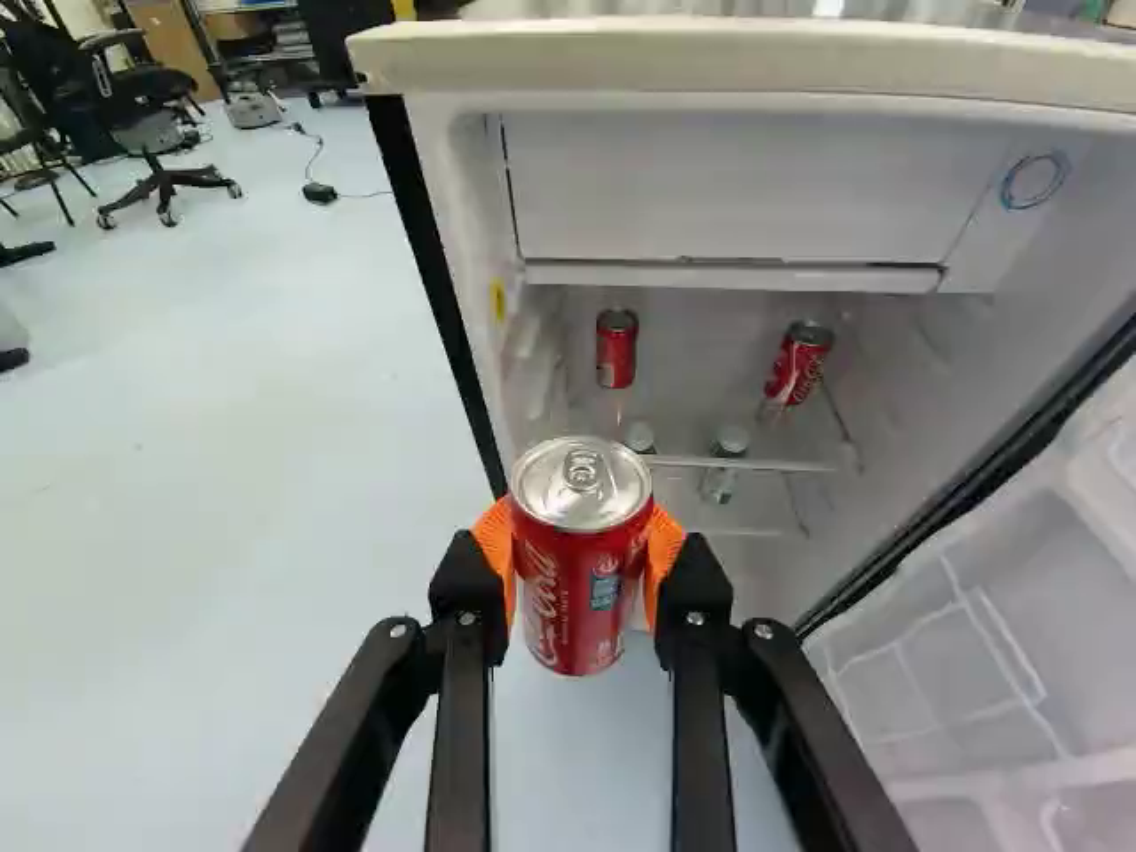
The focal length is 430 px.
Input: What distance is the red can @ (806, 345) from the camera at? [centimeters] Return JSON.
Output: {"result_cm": 51.8}
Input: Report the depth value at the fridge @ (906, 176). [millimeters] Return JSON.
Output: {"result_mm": 264}
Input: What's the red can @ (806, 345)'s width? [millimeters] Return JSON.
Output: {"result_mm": 59}
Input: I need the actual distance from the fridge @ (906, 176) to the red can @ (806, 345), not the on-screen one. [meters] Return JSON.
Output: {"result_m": 0.267}
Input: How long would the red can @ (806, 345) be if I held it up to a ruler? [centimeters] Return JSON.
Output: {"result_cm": 11.6}
